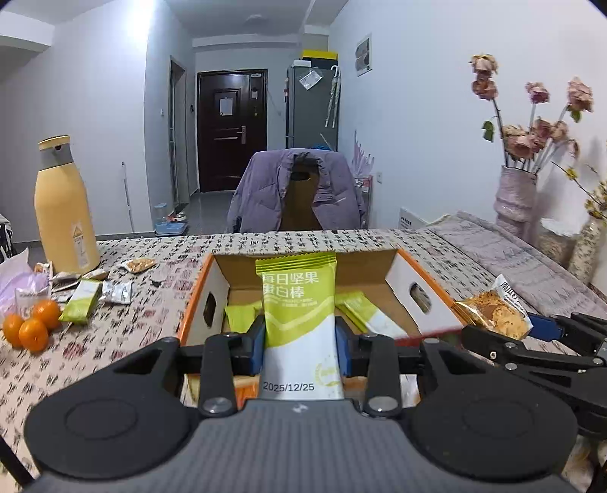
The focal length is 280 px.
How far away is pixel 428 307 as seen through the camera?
373 mm

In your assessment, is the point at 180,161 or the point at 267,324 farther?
the point at 180,161

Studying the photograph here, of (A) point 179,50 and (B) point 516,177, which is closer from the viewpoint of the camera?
(B) point 516,177

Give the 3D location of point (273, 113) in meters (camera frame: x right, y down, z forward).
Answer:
(-0.458, -2.312, 4.284)

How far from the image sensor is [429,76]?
1.163m

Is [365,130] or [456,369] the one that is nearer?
[456,369]

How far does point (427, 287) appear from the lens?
384 millimetres

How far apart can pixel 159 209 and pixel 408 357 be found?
310.5 cm

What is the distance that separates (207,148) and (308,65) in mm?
2403

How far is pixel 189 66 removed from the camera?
3418 millimetres

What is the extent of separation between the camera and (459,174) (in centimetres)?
108.4

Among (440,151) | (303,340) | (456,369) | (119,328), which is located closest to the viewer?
(456,369)

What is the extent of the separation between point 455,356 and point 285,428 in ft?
0.208

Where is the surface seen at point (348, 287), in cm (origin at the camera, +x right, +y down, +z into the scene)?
(8.3, 6.0, 49.5)

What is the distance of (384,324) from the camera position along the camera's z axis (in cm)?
36.3

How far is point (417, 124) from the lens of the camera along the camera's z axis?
1.374 metres

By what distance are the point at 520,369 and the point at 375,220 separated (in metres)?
2.057

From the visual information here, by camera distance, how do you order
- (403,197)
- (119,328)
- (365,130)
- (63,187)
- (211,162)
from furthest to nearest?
(211,162)
(365,130)
(403,197)
(63,187)
(119,328)

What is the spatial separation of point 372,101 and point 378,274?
6.275ft

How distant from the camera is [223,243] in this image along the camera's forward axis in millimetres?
669

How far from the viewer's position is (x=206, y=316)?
345 millimetres

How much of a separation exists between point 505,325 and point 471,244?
0.605 metres

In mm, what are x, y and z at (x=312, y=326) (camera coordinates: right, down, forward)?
(5, 36, 137)
